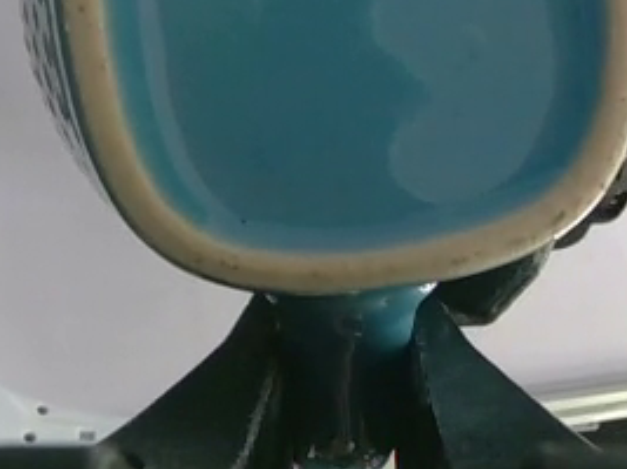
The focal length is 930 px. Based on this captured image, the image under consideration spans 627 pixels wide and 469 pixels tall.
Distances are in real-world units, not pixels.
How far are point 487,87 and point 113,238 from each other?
2.248 feet

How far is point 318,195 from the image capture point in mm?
100

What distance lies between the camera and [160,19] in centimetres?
9.2

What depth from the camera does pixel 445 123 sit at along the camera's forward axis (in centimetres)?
9.9

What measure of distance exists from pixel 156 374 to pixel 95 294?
3.65 inches

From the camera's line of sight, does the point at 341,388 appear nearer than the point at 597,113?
No

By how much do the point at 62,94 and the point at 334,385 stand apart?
49mm

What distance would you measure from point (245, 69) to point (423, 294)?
0.039 meters

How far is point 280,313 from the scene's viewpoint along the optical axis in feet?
0.382

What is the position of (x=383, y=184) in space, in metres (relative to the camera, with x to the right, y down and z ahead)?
(0.008, -0.006, 0.100)

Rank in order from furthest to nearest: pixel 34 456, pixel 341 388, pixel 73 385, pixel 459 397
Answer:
pixel 73 385 → pixel 341 388 → pixel 459 397 → pixel 34 456

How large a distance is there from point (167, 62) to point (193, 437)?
37mm

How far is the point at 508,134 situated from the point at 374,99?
15 millimetres

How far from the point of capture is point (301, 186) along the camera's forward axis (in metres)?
0.099

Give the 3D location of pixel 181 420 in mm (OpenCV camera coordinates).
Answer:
(-12, 17, 88)

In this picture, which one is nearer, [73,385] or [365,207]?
[365,207]

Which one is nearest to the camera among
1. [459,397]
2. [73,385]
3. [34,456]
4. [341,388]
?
[34,456]

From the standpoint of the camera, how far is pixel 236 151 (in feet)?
0.321

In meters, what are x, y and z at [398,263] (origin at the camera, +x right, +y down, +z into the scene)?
(0.009, 0.003, 0.099)

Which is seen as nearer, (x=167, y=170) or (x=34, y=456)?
(x=34, y=456)

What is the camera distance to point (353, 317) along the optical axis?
0.112 m

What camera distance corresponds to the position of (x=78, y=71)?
9.0 centimetres

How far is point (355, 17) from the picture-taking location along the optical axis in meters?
0.095
